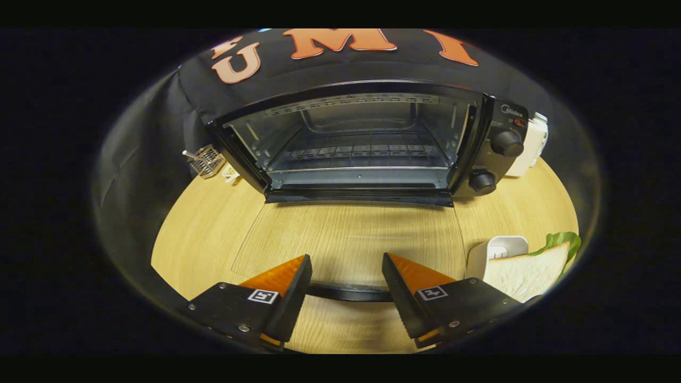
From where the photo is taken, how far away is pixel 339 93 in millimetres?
121

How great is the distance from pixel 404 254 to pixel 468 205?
0.445ft

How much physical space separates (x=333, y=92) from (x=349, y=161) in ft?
0.575

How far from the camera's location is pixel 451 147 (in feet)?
0.555

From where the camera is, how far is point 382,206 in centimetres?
25.3

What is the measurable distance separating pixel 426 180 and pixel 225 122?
0.908ft

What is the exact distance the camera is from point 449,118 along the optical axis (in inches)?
6.13

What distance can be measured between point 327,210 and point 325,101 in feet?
0.595

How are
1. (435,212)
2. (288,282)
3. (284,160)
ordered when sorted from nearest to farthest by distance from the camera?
(288,282), (435,212), (284,160)

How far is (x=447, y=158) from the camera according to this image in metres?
0.189

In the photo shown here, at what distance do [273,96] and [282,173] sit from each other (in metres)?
0.183

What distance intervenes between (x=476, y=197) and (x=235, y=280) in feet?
1.343

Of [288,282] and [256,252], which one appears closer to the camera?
[288,282]

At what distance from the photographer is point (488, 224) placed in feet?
0.620

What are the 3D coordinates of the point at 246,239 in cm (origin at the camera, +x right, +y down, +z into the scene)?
(-16.8, 8.0, 25.5)

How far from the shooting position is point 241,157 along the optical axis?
8.57 inches

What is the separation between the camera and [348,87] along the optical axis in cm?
11.5

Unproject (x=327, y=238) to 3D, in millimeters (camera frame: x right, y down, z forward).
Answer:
(-23, 63, 234)

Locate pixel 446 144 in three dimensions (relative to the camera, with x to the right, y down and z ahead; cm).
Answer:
(12.8, -7.9, 18.5)

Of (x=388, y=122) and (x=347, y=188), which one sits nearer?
(x=347, y=188)

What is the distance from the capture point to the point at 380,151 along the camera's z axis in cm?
29.2

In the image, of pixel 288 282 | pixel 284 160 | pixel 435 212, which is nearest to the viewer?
pixel 288 282
